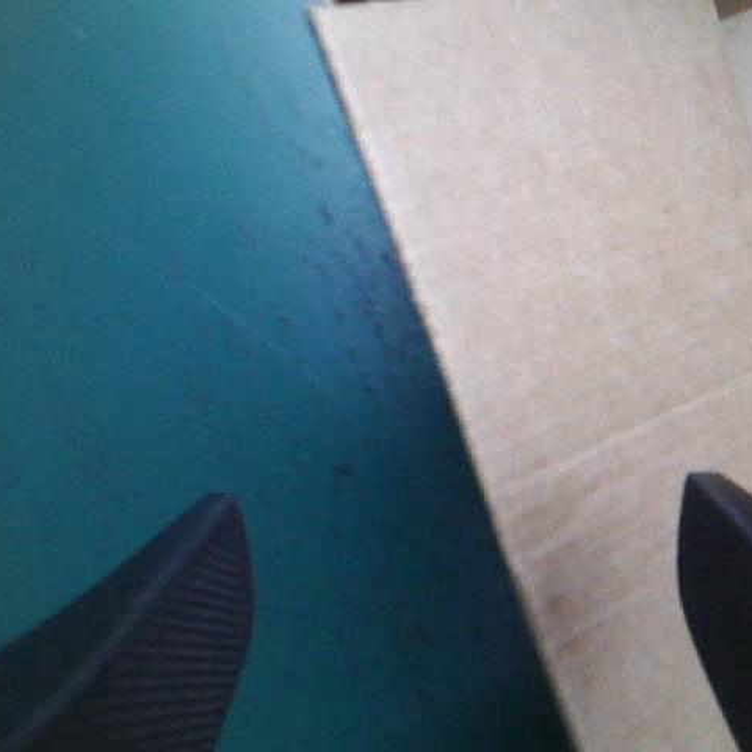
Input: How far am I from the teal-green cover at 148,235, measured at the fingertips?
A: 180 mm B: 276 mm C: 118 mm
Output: A
